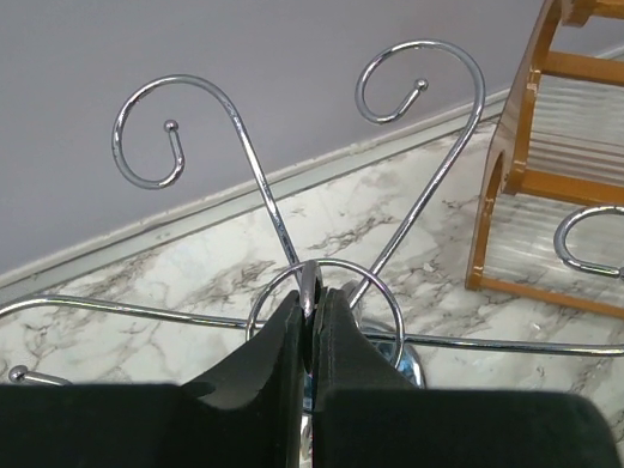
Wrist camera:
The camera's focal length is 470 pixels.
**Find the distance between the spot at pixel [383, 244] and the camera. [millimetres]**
525

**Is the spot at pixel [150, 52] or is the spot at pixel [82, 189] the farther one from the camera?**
spot at pixel [82, 189]

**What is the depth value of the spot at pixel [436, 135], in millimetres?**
574

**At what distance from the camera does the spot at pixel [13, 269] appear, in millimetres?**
572

